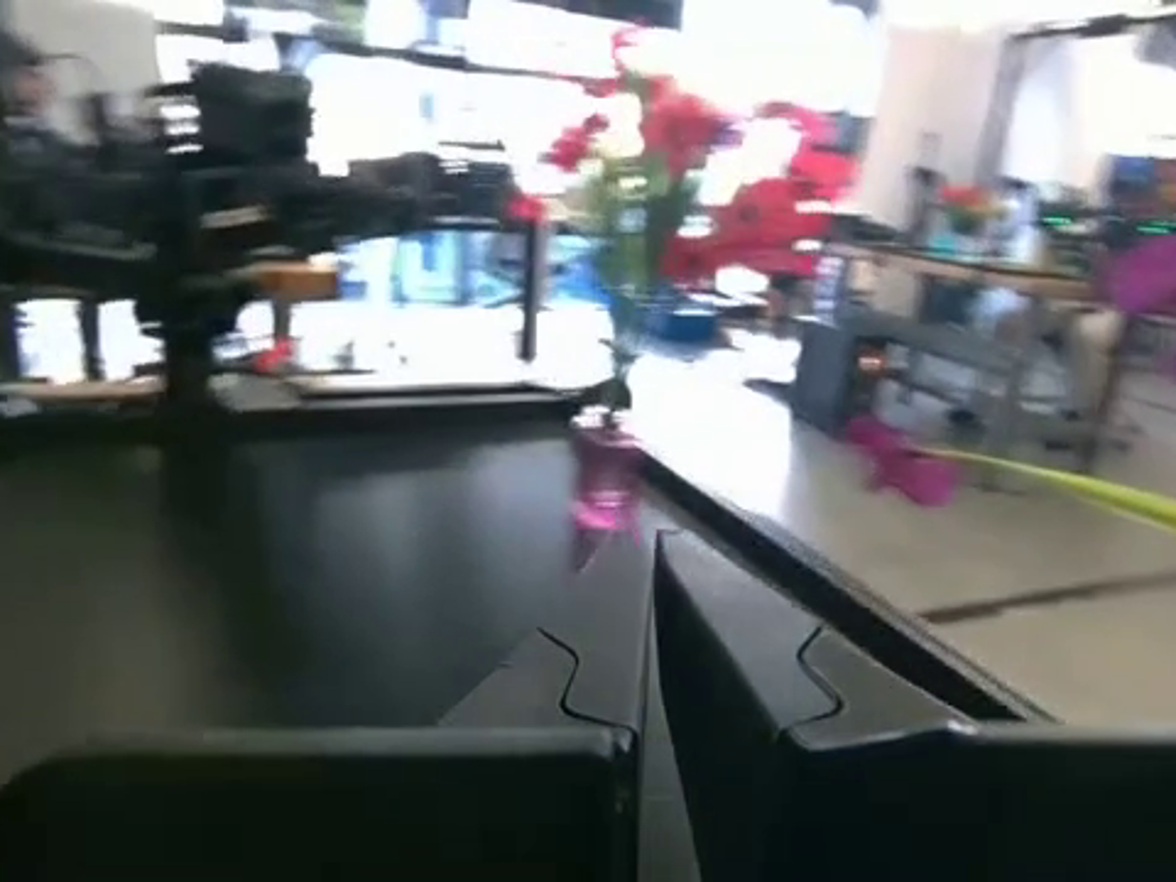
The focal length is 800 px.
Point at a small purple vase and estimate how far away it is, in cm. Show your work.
Pixel: (608, 456)
Endpoints: (578, 469), (641, 468)
Size in pixels = √((641 − 578)² + (469 − 468)²) = 63 px
True size ≈ 4.6 cm
Distance from the camera = focal length × true size / size in pixels = 800 × 4.6 / 63 = 58.4 cm
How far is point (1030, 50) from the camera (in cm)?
378.2
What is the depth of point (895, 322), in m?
3.461
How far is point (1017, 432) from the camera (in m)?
3.166
